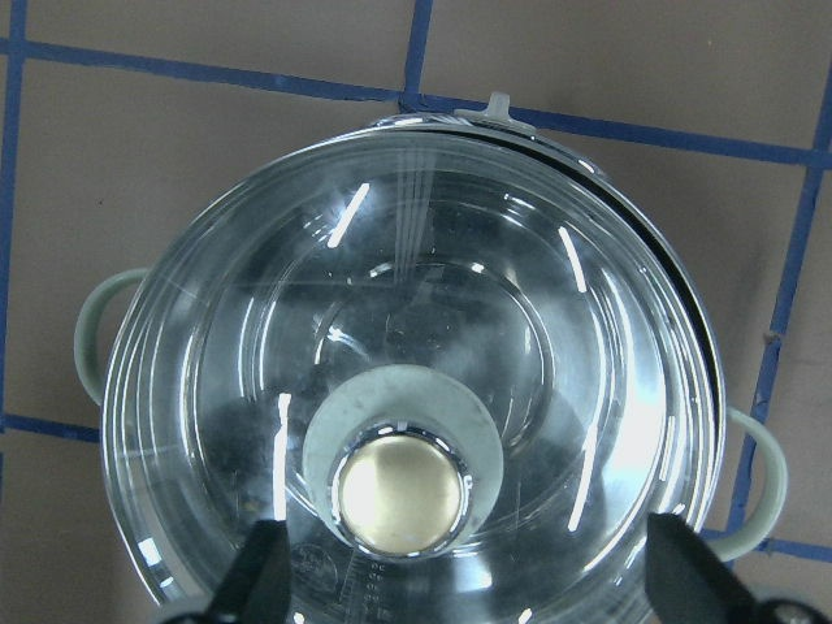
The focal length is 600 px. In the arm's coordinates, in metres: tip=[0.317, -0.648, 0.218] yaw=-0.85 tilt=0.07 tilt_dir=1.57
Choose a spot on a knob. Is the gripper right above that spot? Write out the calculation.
Knob: at (402, 488)
Where the gripper would land: (462, 496)
Offset right in the image ≈ -0.019 m
Offset up in the image ≈ 0.003 m
Image right, in the arm's axes = (cos(yaw), sin(yaw)) = (cos(-0.85), sin(-0.85)) = (0.660, -0.751)
Image up, in the arm's axes = (-sin(yaw), cos(yaw)) = (0.751, 0.660)
Move = offset right × image right + offset up × image up = -0.019 × (0.660, -0.751) + 0.003 × (0.751, 0.660) = (-0.010, 0.016) m
Goal = tip + move = (0.317, -0.648) + (-0.010, 0.016) = (0.307, -0.632) m
Distance to move = √((-0.010)² + 0.016²) = 0.019 m
Lined up (within 0.02 m)? 0.019 < 0.02, so yes
